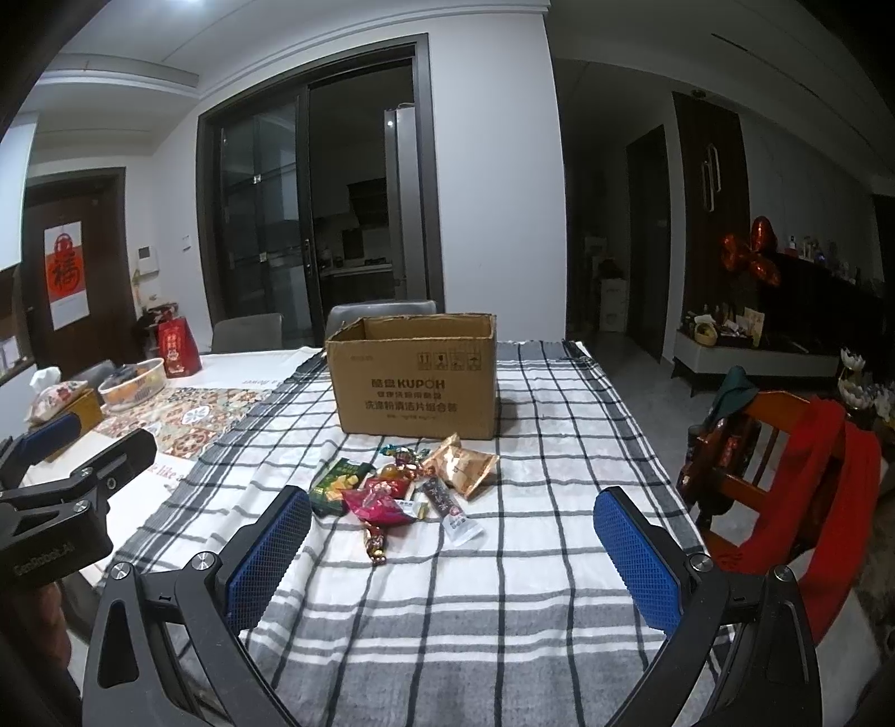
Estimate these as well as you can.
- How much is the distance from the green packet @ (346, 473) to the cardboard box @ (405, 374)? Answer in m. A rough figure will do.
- 0.15 m
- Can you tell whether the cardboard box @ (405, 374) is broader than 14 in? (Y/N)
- N
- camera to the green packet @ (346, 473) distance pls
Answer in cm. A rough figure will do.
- 40 cm
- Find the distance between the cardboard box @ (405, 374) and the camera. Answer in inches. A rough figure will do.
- 18 in
